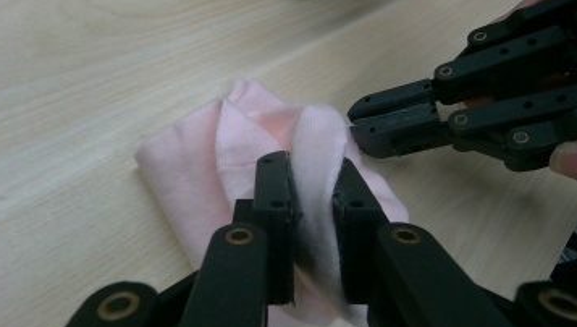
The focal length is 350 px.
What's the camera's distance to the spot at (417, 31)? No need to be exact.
About 24 centimeters from the camera.
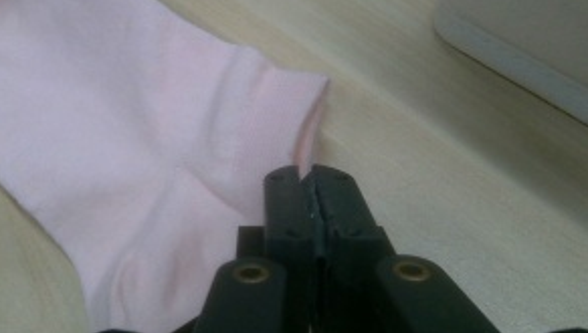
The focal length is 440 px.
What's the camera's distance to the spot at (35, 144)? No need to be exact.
About 15 centimeters from the camera.
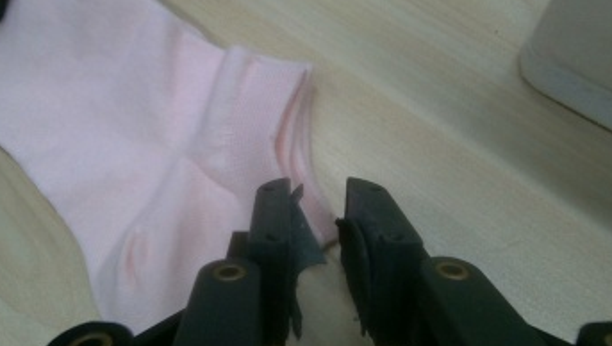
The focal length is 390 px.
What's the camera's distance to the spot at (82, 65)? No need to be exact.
About 16 centimeters from the camera.
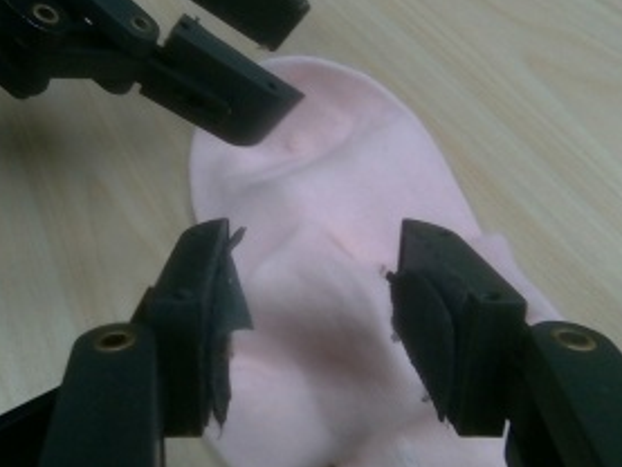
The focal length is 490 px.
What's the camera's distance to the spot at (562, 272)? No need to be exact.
About 16 centimeters from the camera.
